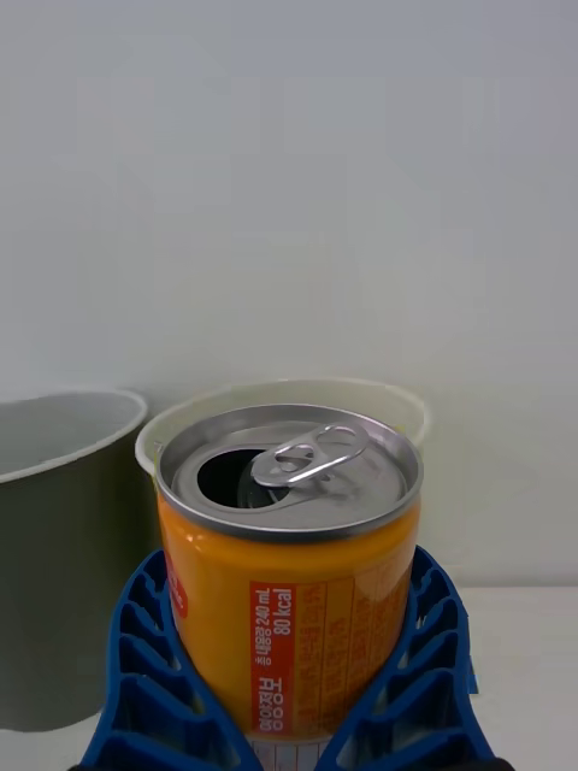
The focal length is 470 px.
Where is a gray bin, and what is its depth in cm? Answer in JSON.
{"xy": [75, 507], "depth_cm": 32.4}
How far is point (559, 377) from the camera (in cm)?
40.7
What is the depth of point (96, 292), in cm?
42.7
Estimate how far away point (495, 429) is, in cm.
42.9
